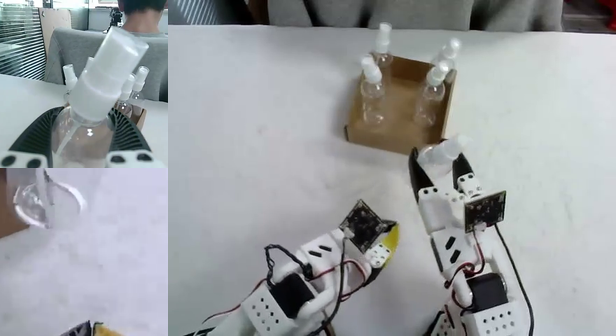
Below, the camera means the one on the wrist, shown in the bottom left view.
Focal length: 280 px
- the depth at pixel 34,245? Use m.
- 0.243m
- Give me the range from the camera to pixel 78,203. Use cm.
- 28.1cm
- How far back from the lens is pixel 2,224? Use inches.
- 9.8in
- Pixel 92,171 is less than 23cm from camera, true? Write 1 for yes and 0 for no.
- 0
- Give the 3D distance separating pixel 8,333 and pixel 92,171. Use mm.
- 196mm
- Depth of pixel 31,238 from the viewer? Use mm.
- 248mm
